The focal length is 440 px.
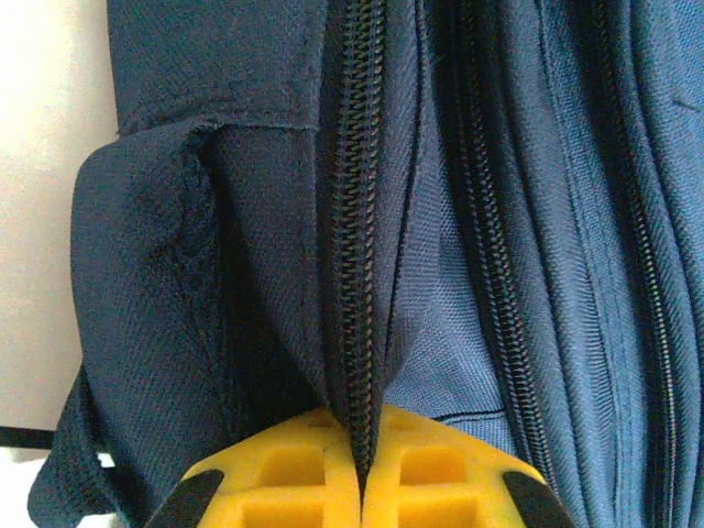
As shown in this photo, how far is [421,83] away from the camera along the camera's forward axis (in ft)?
0.229

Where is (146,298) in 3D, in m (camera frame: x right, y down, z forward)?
(-0.035, 0.005, 0.074)

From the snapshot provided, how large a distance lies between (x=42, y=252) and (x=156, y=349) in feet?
0.126

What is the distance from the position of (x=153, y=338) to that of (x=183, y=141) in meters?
0.034

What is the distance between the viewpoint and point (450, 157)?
8.9 centimetres

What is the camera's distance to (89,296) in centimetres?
7.5

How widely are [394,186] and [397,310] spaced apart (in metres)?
0.022

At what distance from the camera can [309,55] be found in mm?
67

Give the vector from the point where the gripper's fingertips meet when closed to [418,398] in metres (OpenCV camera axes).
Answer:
(0.014, -0.004, 0.004)

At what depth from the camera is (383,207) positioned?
71 millimetres

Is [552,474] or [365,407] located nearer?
[365,407]

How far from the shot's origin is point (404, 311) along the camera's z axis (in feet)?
0.262

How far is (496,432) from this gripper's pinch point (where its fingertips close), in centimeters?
3.7

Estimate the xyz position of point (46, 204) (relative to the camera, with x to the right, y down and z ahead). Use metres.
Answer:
(-0.064, -0.013, 0.091)

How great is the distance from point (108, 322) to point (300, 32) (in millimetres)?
58

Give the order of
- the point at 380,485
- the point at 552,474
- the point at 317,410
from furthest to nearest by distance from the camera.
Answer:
1. the point at 552,474
2. the point at 317,410
3. the point at 380,485

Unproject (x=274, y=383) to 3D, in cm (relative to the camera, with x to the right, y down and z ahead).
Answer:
(-1.5, 2.3, 8.4)

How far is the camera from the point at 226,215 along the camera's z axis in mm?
78

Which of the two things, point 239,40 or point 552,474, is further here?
point 552,474

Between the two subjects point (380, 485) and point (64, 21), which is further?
point (64, 21)

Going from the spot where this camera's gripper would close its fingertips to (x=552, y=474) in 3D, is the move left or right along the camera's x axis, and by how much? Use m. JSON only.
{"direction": "right", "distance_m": 0.049}

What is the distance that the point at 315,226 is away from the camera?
72 mm

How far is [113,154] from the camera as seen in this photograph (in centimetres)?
7.3

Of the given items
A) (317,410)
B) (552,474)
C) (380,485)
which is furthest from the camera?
(552,474)

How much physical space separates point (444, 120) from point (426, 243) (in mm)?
26

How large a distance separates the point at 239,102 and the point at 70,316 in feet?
0.203
